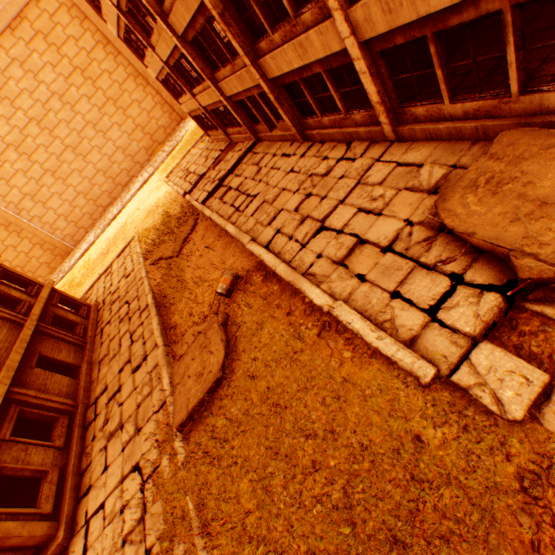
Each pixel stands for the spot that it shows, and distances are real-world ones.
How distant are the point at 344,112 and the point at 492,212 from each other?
6.43 meters

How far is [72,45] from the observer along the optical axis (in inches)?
1254

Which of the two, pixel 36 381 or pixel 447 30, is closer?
pixel 447 30

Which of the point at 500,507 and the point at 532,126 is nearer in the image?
the point at 500,507

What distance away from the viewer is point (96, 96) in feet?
113

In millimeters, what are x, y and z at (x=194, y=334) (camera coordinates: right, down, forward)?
(-2872, 1970, 9625)

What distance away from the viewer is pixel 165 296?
13.8m

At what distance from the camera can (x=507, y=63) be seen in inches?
197

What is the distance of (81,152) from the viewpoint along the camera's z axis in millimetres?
35875

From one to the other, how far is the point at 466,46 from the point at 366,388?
9943 mm

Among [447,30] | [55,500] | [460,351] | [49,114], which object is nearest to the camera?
[460,351]

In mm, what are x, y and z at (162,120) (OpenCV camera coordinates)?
(-15954, -21854, 38531)

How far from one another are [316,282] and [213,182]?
1241 centimetres

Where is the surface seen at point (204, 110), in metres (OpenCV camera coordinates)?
(-4.93, -11.23, 18.67)

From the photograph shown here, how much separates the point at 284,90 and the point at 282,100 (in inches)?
15.2

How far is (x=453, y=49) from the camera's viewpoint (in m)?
8.32

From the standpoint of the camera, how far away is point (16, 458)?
9.47 meters

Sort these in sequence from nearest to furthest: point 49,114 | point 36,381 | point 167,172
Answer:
1. point 36,381
2. point 167,172
3. point 49,114

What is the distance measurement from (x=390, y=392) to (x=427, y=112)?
22.3 feet

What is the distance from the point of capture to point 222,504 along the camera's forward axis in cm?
522

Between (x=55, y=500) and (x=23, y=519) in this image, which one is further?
(x=55, y=500)

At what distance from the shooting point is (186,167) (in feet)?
80.9

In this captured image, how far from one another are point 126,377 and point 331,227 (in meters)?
10.7
